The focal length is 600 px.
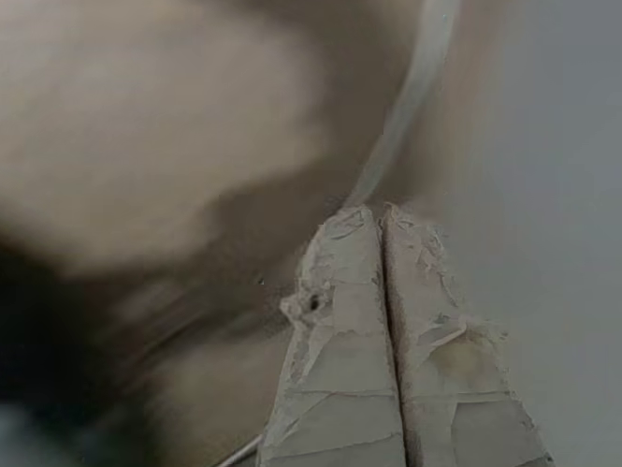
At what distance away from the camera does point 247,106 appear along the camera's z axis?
1.947ft

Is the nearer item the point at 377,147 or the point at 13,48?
the point at 13,48

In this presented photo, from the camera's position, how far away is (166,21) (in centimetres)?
52.3

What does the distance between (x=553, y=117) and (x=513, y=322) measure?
0.240 metres

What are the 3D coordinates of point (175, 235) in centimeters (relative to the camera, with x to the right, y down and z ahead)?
(-15.0, 0.3, 66.9)

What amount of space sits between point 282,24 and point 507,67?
0.814ft

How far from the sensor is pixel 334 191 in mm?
689

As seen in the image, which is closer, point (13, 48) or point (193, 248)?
point (13, 48)

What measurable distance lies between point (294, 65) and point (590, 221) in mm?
312

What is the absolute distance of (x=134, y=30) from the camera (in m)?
0.520

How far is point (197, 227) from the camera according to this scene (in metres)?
0.669

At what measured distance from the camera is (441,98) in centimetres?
65.2

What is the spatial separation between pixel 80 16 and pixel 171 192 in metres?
0.192

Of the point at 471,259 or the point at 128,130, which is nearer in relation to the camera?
the point at 128,130

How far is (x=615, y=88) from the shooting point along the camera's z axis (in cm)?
49.7

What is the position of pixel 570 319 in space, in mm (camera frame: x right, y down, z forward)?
(259, 86, 589)

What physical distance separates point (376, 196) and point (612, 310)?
28.8 centimetres

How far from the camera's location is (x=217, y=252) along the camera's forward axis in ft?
2.294

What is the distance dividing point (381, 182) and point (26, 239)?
386 millimetres

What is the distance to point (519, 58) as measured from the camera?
0.617 m

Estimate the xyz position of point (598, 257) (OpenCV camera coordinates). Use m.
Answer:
(0.262, 0.022, 0.540)
